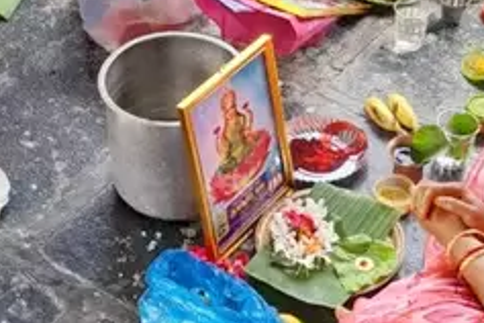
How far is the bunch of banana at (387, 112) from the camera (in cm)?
330.3
